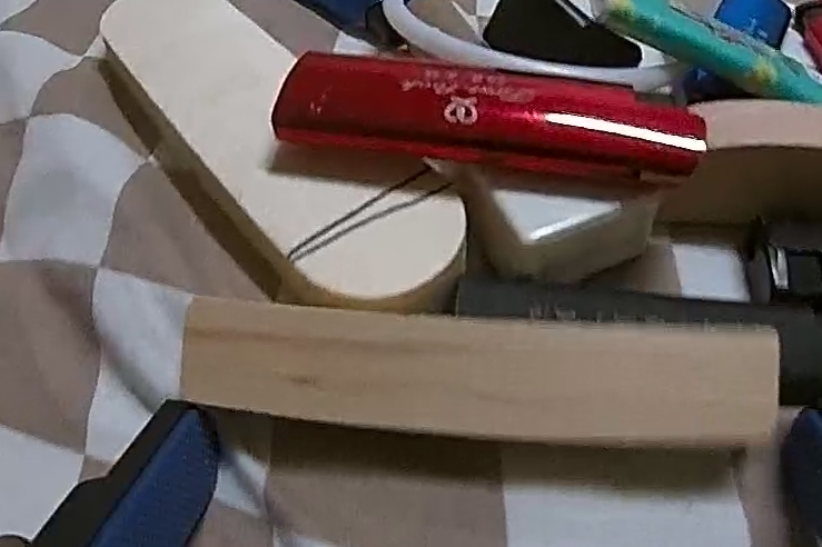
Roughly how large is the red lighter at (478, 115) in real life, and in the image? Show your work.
Real span ≈ 8.0 cm
Endpoints: (280, 92), (704, 142)
Apparent span = sqrt((704 - 280)^2 + (142 - 92)^2) = 427 px
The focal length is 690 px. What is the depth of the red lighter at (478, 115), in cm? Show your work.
Depth = focal length * real span / apparent span = 690 * 8.0 / 427 = 12.9 cm
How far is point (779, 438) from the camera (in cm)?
11.1
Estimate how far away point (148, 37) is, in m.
0.158
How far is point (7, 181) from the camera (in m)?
0.137
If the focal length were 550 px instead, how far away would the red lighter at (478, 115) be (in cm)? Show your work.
Depth = focal length * real span / apparent span = 550 * 8.0 / 427 = 10.3 cm
